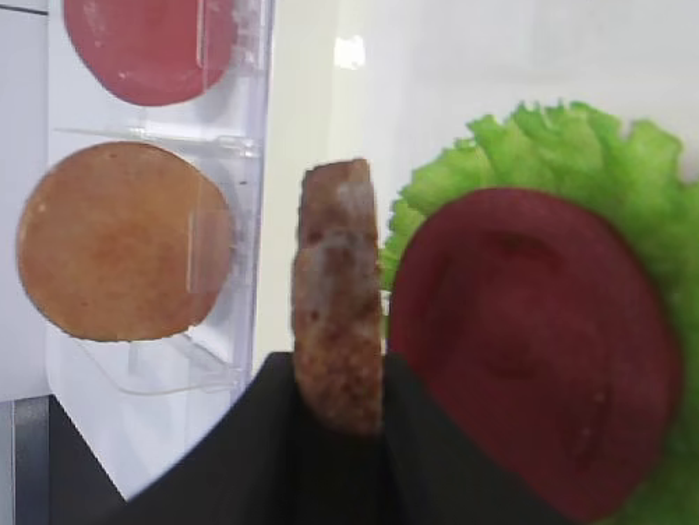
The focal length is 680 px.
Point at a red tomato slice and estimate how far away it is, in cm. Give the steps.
Pixel: (528, 319)
Opposite edges: (427, 219), (660, 452)
Apparent size = √((660 - 427)² + (452 - 219)²) = 330 px
True size ≈ 7.7 cm
Depth = focal length · true size / apparent size = 680 · 7.7 / 330 = 15.9 cm
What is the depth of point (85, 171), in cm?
30.4
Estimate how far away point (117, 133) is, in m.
0.50
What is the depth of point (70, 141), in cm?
62.9
